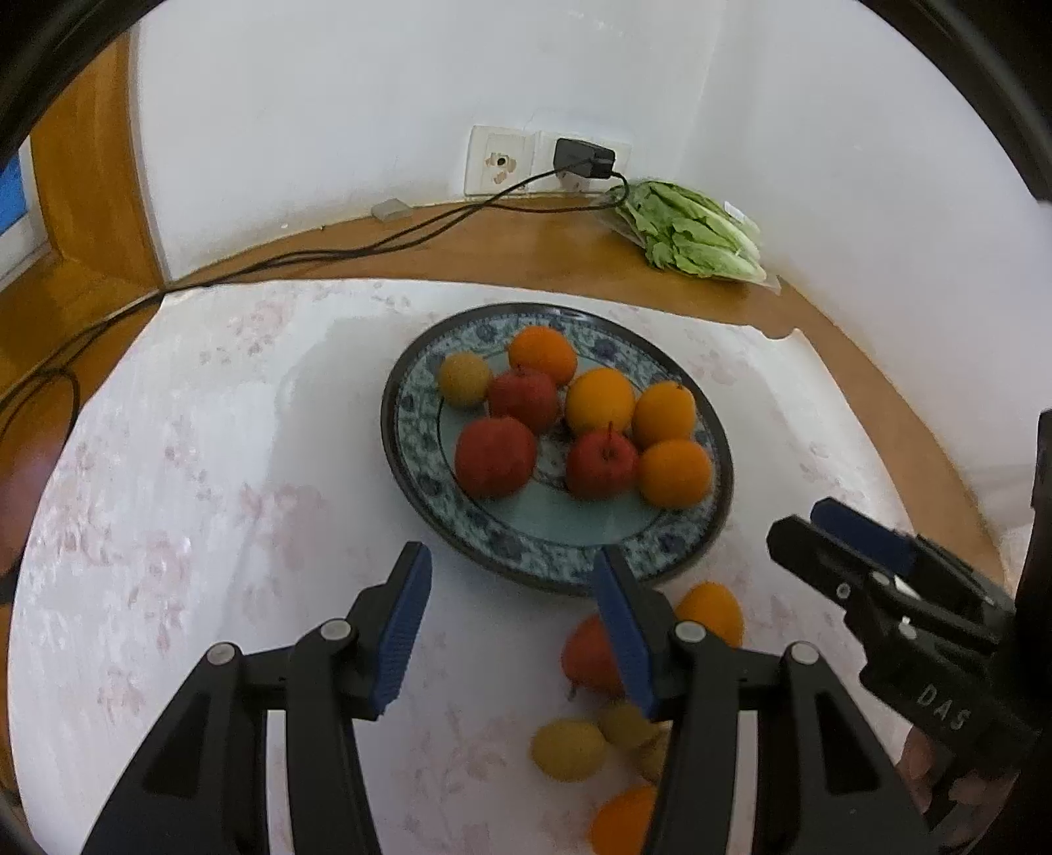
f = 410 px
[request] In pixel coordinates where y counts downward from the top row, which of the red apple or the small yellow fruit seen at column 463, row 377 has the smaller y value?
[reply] The small yellow fruit.
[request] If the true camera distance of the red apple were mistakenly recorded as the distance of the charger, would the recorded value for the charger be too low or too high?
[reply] Too low.
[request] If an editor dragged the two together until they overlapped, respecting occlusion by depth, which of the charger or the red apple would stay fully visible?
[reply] The red apple.
